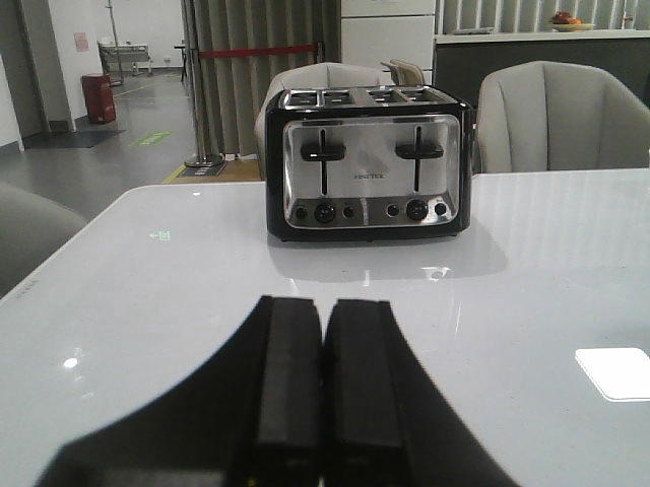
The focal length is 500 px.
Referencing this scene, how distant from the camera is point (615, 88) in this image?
1.325 m

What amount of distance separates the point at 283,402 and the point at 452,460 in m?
0.027

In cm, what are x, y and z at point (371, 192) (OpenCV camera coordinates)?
(5.7, -3.6, 62.5)

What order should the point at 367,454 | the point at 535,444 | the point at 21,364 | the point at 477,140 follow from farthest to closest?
the point at 477,140
the point at 21,364
the point at 535,444
the point at 367,454

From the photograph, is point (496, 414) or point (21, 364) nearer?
point (496, 414)

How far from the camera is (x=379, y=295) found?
52.3 cm

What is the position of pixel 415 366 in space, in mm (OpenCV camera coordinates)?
(16, 26, 91)

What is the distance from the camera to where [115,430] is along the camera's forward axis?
0.216 ft

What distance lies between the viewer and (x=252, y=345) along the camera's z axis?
95mm

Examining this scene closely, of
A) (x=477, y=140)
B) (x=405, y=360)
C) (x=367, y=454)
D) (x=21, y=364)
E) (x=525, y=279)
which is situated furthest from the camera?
(x=477, y=140)

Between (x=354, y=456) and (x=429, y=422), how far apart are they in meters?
0.013

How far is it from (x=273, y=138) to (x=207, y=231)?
0.190 metres

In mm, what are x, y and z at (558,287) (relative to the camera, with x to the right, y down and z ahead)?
(244, 70, 528)

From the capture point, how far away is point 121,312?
1.669 feet

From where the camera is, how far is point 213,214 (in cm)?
77.7

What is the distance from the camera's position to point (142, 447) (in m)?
0.062

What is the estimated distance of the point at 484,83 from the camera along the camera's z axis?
1352 millimetres

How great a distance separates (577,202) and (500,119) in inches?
23.62

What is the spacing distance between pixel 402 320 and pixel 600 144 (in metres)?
1.143

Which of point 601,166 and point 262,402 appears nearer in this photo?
point 262,402

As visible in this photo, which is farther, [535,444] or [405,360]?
[535,444]

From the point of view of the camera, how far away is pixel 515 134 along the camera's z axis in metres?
1.357
